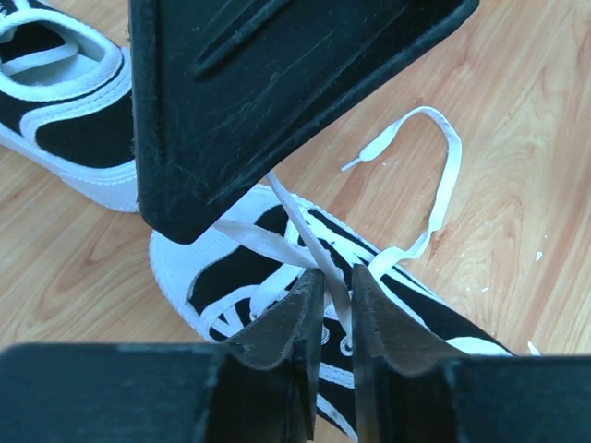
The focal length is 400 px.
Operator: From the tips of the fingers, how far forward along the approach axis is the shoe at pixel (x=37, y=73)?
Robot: 13.0 centimetres ahead.
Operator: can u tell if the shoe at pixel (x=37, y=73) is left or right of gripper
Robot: I'm going with left.
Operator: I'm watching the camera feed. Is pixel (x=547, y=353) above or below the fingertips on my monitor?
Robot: Pixel (x=547, y=353) appears below the fingertips in the shot.
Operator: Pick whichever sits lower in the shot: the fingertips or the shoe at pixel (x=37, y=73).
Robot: In the shot, the fingertips appear lower than the shoe at pixel (x=37, y=73).
